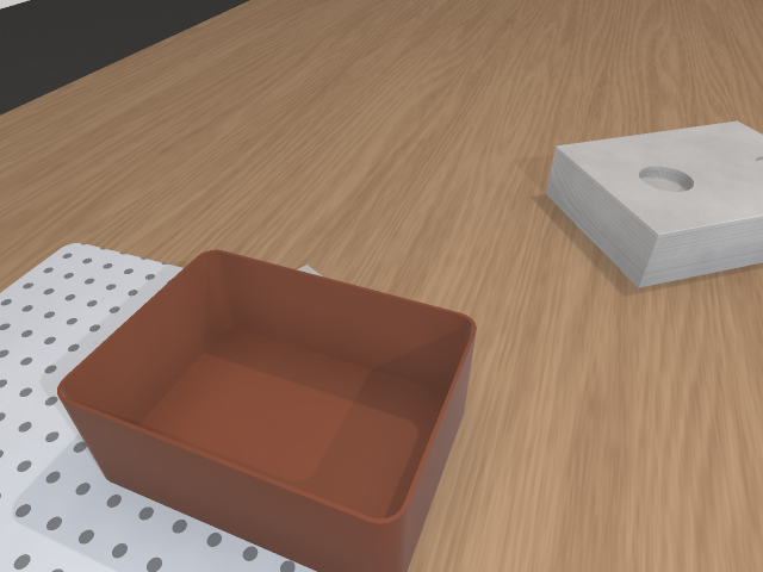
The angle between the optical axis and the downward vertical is 50 degrees.
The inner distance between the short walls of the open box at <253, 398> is 0.168 meters.
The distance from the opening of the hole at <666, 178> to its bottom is 0.009 meters.
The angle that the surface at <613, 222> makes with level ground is 90 degrees.
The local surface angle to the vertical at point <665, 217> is 90 degrees.
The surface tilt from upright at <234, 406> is 90 degrees.
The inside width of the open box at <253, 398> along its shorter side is 0.120 meters.
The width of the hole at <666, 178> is 0.041 meters.
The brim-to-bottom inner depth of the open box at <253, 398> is 0.065 meters.
